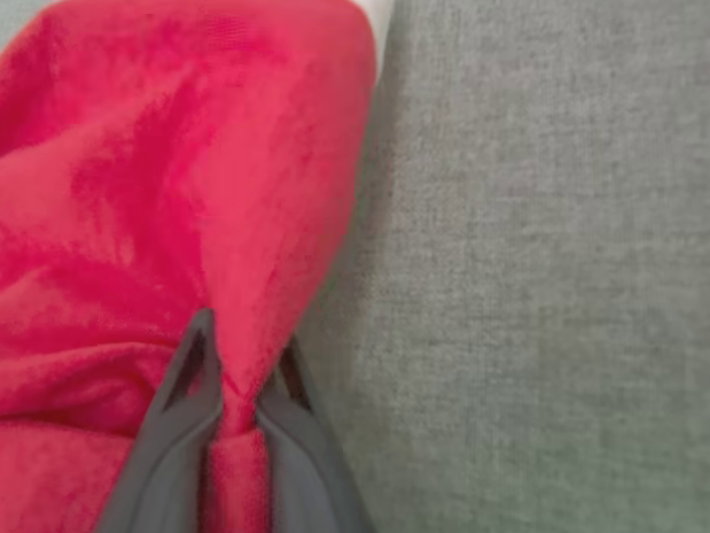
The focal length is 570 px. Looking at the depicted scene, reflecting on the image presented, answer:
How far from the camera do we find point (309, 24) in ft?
0.318

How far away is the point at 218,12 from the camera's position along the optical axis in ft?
0.323

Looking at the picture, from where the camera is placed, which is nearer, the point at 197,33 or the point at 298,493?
the point at 298,493

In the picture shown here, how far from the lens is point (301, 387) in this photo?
8.4 centimetres

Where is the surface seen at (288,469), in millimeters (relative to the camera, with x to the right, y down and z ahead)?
(-8, 25, 69)

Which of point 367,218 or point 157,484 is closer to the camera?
point 157,484

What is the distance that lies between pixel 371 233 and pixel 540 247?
0.029 metres

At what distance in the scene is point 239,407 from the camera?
0.256 ft

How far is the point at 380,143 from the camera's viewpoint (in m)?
0.117

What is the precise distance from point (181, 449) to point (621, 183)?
0.260ft

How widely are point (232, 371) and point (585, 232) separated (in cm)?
6.1

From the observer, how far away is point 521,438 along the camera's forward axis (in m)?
0.093

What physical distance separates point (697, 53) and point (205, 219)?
86 millimetres

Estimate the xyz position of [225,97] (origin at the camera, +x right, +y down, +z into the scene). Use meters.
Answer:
(-0.024, -0.031, 0.101)

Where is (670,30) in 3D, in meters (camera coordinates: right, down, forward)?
(0.053, -0.040, 0.105)

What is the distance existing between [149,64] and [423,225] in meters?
0.062

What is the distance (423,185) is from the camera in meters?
0.111

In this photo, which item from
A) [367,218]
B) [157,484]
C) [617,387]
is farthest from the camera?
[367,218]

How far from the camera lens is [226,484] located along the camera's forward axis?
0.234 feet

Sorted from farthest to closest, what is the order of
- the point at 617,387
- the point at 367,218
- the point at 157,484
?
1. the point at 367,218
2. the point at 617,387
3. the point at 157,484

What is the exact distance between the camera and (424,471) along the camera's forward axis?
0.096m
